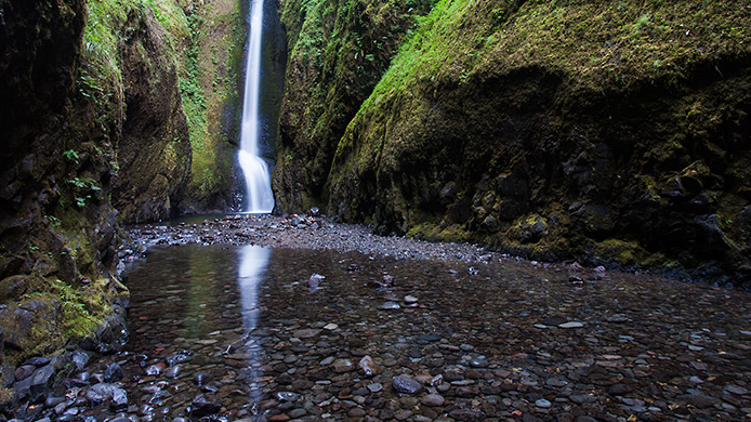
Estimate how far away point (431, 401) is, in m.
2.531
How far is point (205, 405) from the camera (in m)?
2.434
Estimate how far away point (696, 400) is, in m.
2.346
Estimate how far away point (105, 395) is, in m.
2.566
